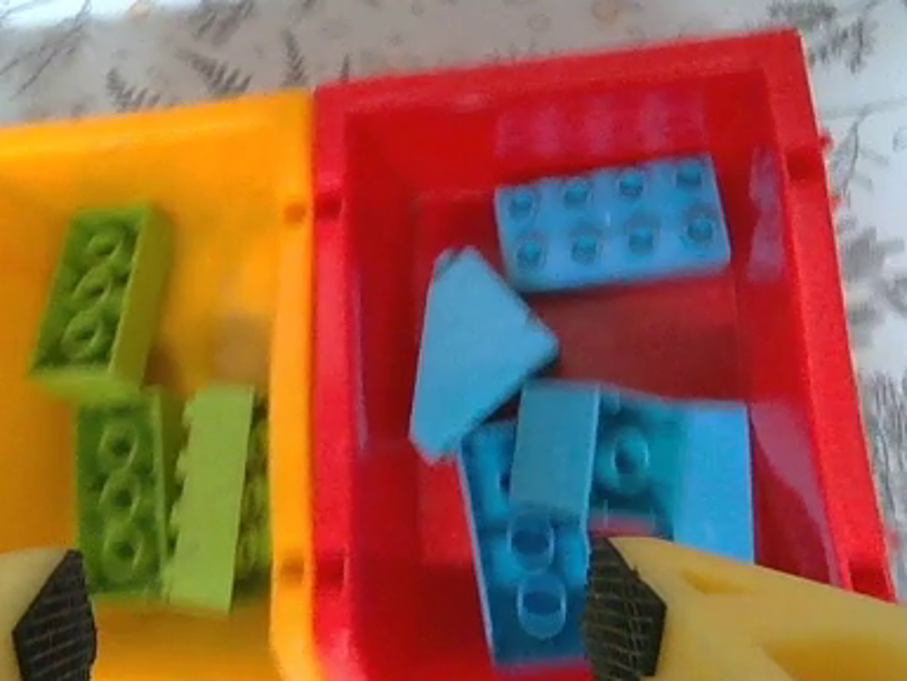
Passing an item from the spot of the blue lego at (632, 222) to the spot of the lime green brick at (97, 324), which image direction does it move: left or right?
Left

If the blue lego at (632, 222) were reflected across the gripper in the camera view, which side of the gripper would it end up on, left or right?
Left

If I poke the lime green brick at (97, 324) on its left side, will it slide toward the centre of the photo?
Yes

